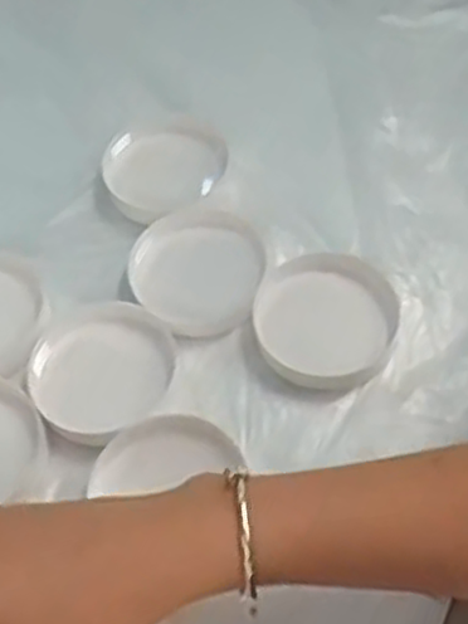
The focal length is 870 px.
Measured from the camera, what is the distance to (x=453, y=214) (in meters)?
0.508

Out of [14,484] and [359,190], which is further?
[359,190]

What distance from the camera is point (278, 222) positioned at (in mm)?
512

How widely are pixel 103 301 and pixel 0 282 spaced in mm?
62

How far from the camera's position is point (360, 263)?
0.486 meters

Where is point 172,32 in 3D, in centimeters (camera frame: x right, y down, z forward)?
(-4.2, -19.2, 59.1)

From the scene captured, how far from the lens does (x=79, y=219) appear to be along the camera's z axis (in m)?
0.526

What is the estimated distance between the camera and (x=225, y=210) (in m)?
0.516

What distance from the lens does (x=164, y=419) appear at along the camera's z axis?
1.458 ft

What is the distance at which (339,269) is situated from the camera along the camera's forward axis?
1.610 feet

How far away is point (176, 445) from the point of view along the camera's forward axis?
0.440 metres

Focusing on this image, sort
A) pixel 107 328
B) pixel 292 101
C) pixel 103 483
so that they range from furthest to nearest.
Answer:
pixel 292 101
pixel 107 328
pixel 103 483

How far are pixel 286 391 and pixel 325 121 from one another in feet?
0.617

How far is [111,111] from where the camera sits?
1.871ft

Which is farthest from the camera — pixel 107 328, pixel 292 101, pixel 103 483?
pixel 292 101

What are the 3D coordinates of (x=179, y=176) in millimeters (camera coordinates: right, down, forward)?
(-33, -83, 530)

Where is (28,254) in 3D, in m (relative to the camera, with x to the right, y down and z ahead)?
(-0.121, -0.034, 0.514)

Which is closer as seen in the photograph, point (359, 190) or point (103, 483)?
point (103, 483)

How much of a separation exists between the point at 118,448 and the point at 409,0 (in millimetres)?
386

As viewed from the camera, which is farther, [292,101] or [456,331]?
[292,101]

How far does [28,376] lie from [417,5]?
37.8 cm

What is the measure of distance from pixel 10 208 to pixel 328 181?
7.64 inches

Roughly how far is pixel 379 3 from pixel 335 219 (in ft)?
0.646
